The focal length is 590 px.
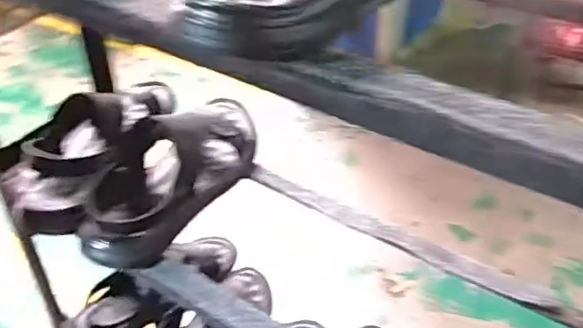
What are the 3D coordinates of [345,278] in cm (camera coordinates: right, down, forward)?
(19.4, 41.3, 213.4)

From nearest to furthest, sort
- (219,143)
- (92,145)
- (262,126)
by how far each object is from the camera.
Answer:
(219,143) < (92,145) < (262,126)

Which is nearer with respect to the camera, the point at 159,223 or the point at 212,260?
the point at 159,223

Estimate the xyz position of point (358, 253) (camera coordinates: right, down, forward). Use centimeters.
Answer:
(24.8, 32.9, 218.6)

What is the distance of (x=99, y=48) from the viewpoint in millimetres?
847

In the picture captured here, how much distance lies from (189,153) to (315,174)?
1891mm

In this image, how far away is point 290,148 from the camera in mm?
2534

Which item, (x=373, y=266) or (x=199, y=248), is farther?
(x=373, y=266)

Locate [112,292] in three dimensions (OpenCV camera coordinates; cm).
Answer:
(-28.7, 20.7, 95.3)

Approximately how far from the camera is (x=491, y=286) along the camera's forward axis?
0.594 meters

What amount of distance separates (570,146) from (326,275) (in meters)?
1.923

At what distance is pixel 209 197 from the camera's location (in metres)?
0.702

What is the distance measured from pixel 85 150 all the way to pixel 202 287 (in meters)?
0.306

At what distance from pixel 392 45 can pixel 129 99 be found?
225.5 cm

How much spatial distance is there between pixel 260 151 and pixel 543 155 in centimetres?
224.5

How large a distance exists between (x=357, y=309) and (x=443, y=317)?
10.94 inches

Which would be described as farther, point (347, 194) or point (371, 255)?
point (347, 194)

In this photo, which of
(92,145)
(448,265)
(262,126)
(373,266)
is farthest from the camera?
(262,126)

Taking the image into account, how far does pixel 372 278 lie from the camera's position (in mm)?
2126

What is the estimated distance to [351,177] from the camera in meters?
2.561

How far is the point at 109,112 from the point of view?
71.7 cm

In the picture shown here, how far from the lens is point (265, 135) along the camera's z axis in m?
2.510

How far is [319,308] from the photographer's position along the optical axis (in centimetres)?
192.8
